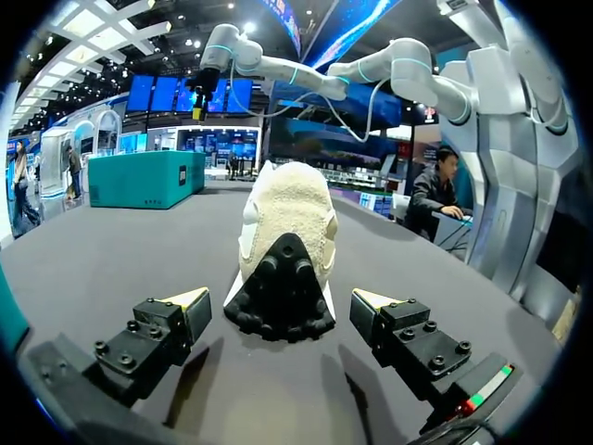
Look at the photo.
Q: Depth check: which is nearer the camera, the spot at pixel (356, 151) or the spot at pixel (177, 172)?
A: the spot at pixel (177, 172)
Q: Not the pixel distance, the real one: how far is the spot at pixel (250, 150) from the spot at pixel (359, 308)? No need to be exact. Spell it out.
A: five hundred fifty-eight centimetres
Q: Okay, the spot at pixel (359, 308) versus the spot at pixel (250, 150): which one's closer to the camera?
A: the spot at pixel (359, 308)
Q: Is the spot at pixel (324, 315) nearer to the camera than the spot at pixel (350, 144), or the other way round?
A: the spot at pixel (324, 315)
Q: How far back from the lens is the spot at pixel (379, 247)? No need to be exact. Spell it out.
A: thirty-two centimetres
